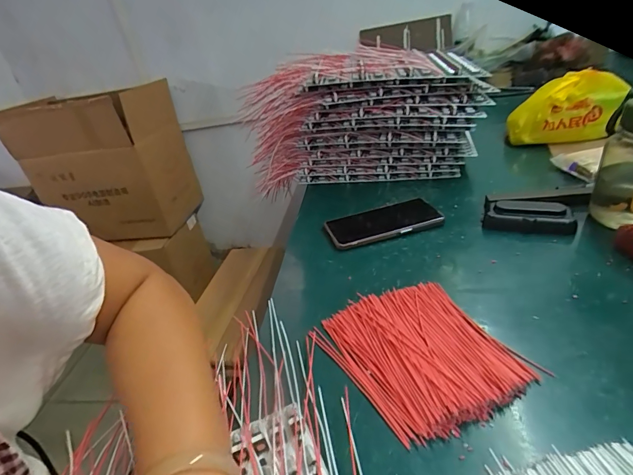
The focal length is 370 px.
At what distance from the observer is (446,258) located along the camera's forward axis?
18.25 inches

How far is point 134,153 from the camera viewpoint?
128.9 cm

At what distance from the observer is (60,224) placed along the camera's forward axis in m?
0.263

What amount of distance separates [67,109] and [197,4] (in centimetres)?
52.6

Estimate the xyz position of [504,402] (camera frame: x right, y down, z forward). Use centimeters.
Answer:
(14.7, 12.9, 29.0)

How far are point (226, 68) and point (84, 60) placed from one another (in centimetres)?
71.8

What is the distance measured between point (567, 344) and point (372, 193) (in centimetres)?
39.0

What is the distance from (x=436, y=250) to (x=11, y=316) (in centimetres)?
42.6

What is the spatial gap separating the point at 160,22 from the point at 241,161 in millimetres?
560

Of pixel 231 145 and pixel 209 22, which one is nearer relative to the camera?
pixel 209 22

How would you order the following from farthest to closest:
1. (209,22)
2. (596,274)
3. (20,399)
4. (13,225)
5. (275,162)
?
(209,22)
(275,162)
(596,274)
(20,399)
(13,225)

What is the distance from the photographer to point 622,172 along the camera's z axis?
1.522 ft

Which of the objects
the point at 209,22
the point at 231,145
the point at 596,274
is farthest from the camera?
the point at 231,145

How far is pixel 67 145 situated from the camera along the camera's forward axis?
3.960 feet

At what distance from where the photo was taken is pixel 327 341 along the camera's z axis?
14.51 inches

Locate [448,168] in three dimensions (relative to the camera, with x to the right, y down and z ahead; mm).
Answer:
(226, -117, 633)

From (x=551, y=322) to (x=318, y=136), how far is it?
1.511 ft

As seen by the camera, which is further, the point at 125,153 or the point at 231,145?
the point at 231,145

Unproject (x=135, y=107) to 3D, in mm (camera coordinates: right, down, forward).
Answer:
(-608, -437, 1247)

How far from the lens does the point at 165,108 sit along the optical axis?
4.593 feet

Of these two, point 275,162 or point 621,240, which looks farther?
point 275,162

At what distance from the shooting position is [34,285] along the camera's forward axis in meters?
0.235

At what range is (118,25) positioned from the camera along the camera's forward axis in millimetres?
1399
